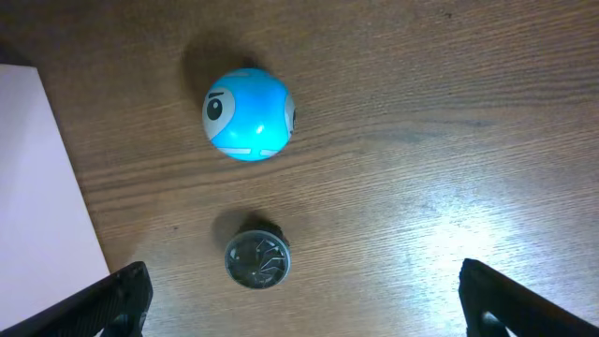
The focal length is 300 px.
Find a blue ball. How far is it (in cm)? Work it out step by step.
Location: (248, 110)
Opposite edges: (248, 68), (248, 160)
Size in the image = 160 - 68 = 92 px
Real size ~ 5.6 cm
Distance from the camera = focal length * real size / size in the image = 300 * 5.6 / 92 = 18.3 cm
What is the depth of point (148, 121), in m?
0.236
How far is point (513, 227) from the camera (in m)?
0.255
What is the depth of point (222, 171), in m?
0.246
